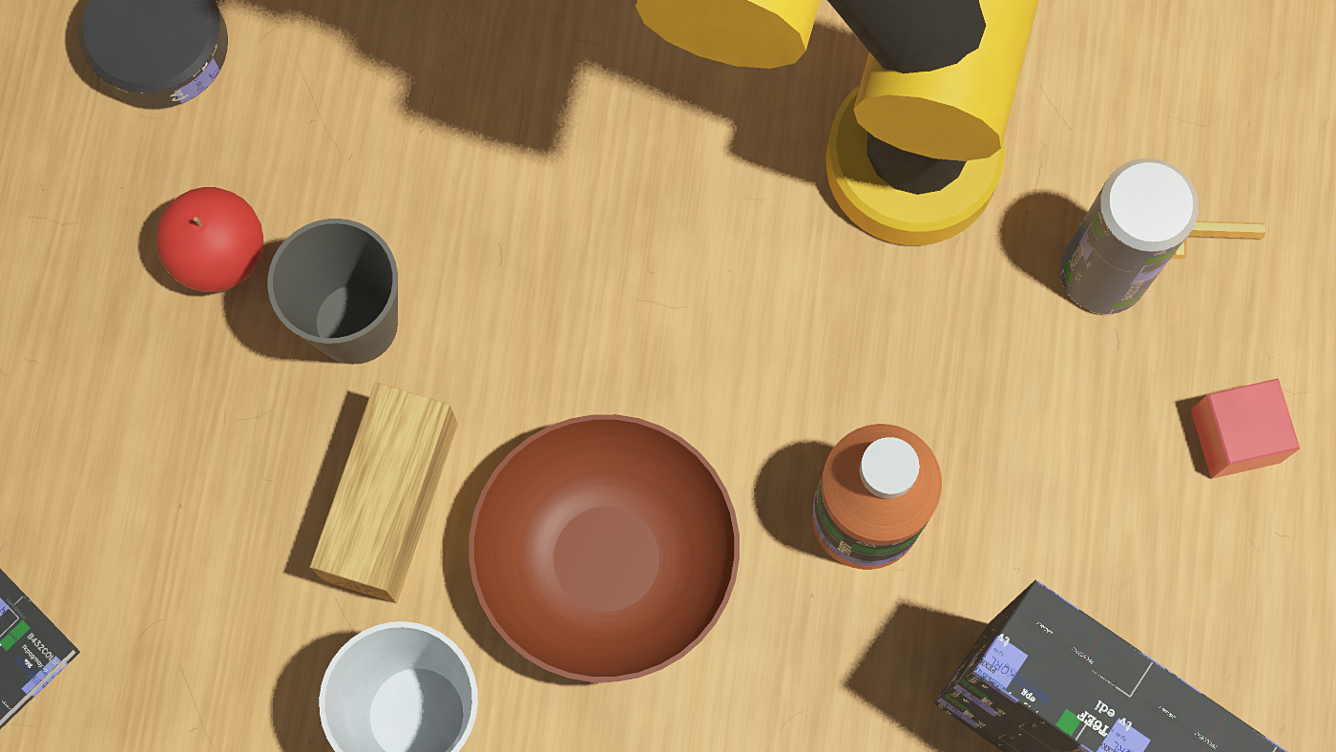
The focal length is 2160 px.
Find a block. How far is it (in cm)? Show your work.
Location: (385, 492)
Edge pixels: (352, 589), (417, 395)
Span in pixels = sqrt((417 - 352)**2 + (589 - 395)**2) = 205 px
Physical span ~ 11.5 cm
Distance = focal length * physical span / span in pixels = 2160 * 11.5 / 205 = 121.2 cm
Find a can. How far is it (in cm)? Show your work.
Location: (1129, 235)
Edge pixels: (1090, 208), (1165, 264)
Span in pixels = sqrt((1165 - 1090)**2 + (264 - 208)**2) = 94 px
Physical span ~ 5.2 cm
Distance = focal length * physical span / span in pixels = 2160 * 5.2 / 94 = 119.5 cm
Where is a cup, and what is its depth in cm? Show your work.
Location: (398, 692)
Edge pixels: (322, 686), (476, 686)
Span in pixels = 476 - 322 = 154 px
Physical span ~ 8.3 cm
Distance = focal length * physical span / span in pixels = 2160 * 8.3 / 154 = 116.4 cm
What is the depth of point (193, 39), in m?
1.29
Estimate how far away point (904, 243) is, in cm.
129.3
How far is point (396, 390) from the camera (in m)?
1.23
